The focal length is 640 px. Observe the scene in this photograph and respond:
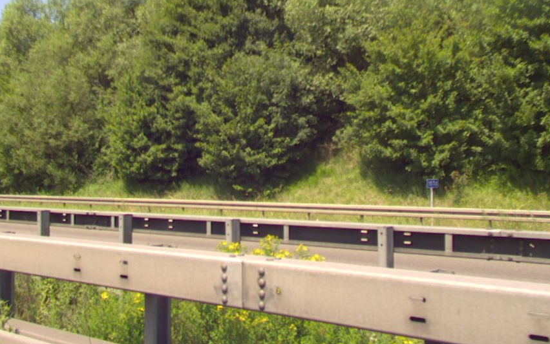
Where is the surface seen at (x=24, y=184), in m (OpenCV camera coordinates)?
(-15.98, 0.80, 39.75)

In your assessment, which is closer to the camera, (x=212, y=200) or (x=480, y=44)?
(x=480, y=44)

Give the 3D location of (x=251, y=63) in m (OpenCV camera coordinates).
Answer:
(-1.15, -4.93, 30.22)

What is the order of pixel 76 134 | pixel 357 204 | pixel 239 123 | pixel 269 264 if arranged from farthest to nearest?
pixel 76 134 → pixel 239 123 → pixel 357 204 → pixel 269 264

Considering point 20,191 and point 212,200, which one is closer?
point 212,200

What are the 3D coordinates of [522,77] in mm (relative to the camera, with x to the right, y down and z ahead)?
(8120, -3056, 22315)

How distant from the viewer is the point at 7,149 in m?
38.2

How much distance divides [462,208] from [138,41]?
21767 mm

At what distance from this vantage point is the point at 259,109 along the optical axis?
2879cm

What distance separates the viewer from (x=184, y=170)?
33352 millimetres

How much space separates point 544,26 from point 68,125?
2557 cm

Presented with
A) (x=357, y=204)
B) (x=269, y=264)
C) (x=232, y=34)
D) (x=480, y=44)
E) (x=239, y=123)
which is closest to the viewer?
(x=269, y=264)

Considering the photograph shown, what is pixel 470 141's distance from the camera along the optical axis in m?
26.0

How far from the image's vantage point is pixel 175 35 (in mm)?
32745

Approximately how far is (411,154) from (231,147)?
7998 millimetres

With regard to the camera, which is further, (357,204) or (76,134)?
(76,134)

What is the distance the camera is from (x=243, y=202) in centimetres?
2922

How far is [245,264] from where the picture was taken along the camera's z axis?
11509 millimetres

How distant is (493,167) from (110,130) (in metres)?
19.6

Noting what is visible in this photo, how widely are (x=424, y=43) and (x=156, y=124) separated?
1371 centimetres

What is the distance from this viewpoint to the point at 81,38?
38619 mm

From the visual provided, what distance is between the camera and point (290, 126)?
28.8 meters

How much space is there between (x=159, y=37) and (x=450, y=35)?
13599mm
